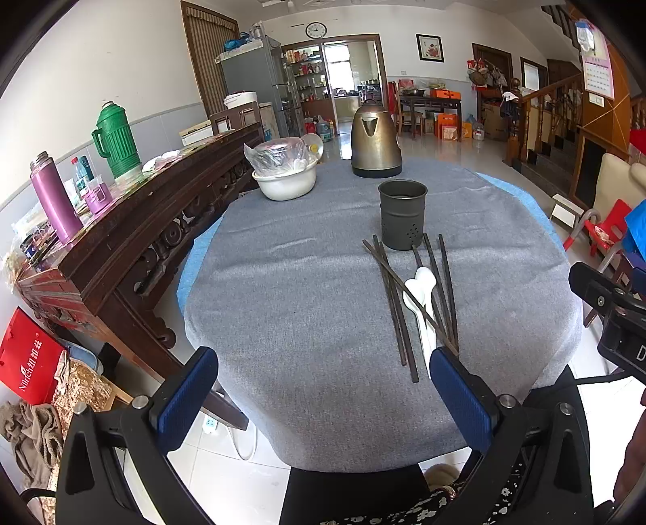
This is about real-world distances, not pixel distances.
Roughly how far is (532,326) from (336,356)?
0.279 m

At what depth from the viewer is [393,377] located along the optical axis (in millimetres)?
250

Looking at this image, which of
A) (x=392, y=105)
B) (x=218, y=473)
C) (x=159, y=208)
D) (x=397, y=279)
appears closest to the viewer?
(x=397, y=279)

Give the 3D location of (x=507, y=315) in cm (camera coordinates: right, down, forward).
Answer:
(25.9, 5.3, 27.2)

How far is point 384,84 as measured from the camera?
333.8 centimetres

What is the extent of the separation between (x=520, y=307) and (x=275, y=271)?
0.400 metres

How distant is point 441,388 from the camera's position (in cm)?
8.9

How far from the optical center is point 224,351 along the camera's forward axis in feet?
1.013

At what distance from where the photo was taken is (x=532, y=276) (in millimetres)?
308

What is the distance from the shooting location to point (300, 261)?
428 millimetres

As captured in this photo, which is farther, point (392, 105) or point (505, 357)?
point (392, 105)

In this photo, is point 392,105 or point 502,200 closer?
point 502,200

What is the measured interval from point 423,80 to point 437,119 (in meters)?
0.926

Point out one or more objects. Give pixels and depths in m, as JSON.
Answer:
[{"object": "grey tablecloth", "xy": [299, 291], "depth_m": 0.376}, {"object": "dark wooden sideboard", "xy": [141, 226], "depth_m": 0.392}, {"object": "plastic-wrapped pot", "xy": [279, 157], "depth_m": 0.598}, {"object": "bronze kettle", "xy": [376, 141], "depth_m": 0.649}, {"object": "dark metal utensil holder", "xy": [403, 214], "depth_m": 0.366}]

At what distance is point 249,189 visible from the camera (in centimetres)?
83.4

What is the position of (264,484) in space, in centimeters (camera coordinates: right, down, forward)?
(-19.2, 68.8, 59.6)

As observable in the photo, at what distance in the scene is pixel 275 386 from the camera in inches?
10.37

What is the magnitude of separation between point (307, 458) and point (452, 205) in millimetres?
552
